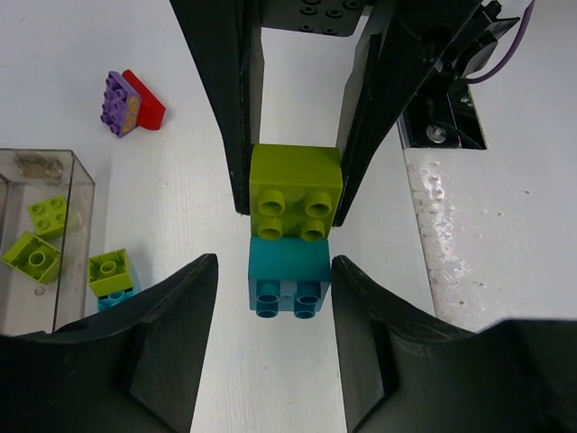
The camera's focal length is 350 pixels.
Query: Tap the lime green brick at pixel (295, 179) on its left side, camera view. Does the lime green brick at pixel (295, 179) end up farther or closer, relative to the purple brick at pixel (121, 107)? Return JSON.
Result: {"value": "farther"}
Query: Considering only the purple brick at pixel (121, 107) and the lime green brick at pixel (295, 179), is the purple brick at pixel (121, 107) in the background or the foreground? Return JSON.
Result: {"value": "the background"}
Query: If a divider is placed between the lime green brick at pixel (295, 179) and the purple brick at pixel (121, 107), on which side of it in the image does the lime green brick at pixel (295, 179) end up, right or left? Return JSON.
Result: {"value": "right"}
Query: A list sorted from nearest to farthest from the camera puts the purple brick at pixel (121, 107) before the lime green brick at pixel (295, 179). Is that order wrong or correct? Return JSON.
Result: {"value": "wrong"}
